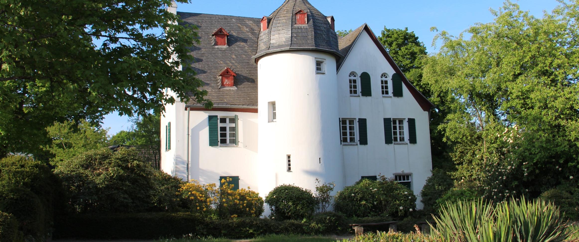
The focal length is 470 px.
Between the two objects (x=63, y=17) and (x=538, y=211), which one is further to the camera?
(x=63, y=17)

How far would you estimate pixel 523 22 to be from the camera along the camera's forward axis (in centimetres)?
2030

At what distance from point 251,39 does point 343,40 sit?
4869 millimetres

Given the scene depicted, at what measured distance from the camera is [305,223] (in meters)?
15.7

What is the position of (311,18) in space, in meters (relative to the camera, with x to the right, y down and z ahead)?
(0.96, -4.44, 20.45)

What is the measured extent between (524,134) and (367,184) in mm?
6625

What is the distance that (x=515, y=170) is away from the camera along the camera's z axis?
64.7 feet

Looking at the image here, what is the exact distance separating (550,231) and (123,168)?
1206 centimetres

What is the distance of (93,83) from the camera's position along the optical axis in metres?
10.4

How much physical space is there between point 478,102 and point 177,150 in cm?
1427

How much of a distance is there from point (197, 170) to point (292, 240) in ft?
28.6

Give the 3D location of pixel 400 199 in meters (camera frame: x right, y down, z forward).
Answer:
(4.37, 3.09, 18.55)

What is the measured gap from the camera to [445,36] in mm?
25234

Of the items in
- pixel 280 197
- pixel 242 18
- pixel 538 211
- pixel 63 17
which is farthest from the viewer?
pixel 242 18

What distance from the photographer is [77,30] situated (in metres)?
10.4

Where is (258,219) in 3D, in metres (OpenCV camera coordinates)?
(-0.97, 3.14, 15.02)

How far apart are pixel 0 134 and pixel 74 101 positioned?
30.0 ft

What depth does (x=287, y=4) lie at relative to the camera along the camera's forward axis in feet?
70.4

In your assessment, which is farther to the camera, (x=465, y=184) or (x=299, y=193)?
(x=465, y=184)

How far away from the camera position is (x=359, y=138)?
2220 centimetres

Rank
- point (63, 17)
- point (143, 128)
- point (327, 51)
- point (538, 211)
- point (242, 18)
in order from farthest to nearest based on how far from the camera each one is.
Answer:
point (143, 128), point (242, 18), point (327, 51), point (63, 17), point (538, 211)

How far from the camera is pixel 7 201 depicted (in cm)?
1003

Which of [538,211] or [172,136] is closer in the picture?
[538,211]
